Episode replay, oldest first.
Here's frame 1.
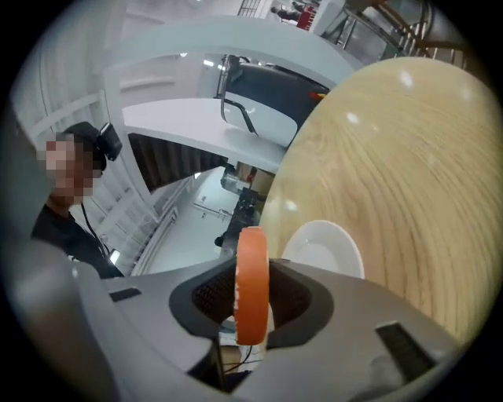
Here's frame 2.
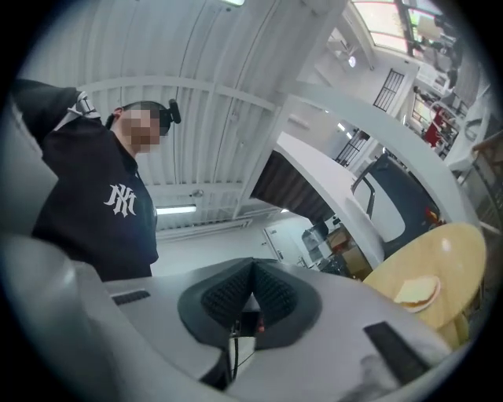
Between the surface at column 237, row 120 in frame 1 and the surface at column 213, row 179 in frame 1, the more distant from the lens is the surface at column 213, row 179 in frame 1.
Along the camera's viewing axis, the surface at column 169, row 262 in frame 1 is 2.40 metres out.
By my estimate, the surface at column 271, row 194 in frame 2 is 2.76 metres from the camera.
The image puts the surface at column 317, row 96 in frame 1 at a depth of 0.66 metres.
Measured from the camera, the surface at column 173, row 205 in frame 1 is 2.79 metres away.
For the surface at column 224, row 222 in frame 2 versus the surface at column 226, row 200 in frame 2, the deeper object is the surface at column 224, row 222 in frame 2.
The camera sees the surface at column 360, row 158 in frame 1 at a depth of 0.11 metres.
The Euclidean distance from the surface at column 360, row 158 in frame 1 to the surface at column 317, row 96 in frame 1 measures 0.99 metres.
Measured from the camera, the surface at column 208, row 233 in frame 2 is 3.12 metres away.
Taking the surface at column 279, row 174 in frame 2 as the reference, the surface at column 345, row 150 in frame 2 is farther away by 2.43 metres.
